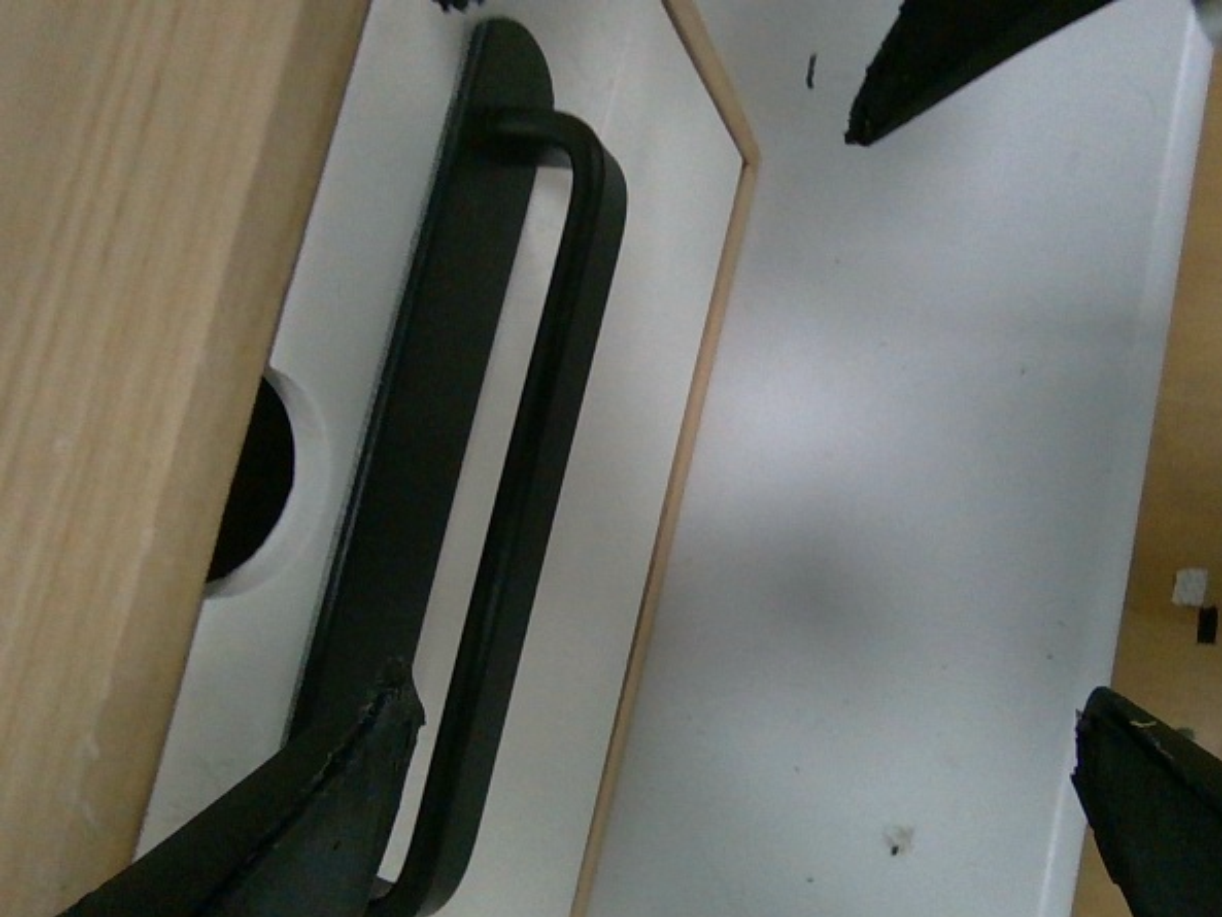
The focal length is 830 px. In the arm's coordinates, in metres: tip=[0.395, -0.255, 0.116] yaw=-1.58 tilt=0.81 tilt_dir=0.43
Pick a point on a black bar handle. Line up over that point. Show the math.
Black bar handle: pixel (547, 134)
Where the gripper would land: (911, 675)
Error right in the picture ≈ -0.053 m
Error up in the picture ≈ 0.113 m
Picture right, in the arm's axes = (cos(yaw), sin(yaw)) = (cos(-1.58), sin(-1.58)) = (-0.009, -1.000)
Picture up, in the arm's axes = (-sin(yaw), cos(yaw)) = (1.000, -0.009)
Move = error right × picture right + error up × picture up = -0.053 × (-0.009, -1.000) + 0.113 × (1.000, -0.009) = (0.113, 0.052) m
Target = tip + move = (0.395, -0.255) + (0.113, 0.052) = (0.508, -0.203) m
Distance to move = √(0.113² + 0.052²) = 0.124 m
Lined up before moving (within 0.02 m)? 0.124 ≥ 0.02, so no
